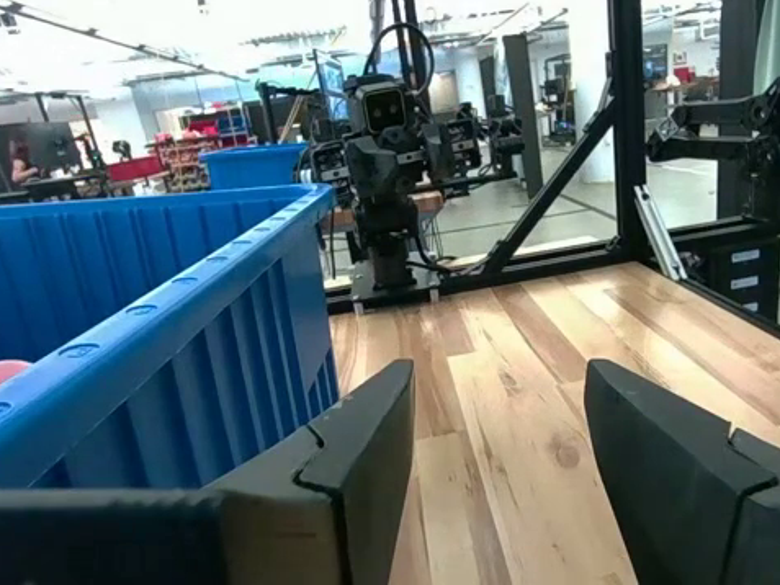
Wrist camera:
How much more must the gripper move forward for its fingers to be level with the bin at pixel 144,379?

4.3 cm.

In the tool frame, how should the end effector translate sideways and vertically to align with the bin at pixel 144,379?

10.6 cm left and 2.2 cm down.

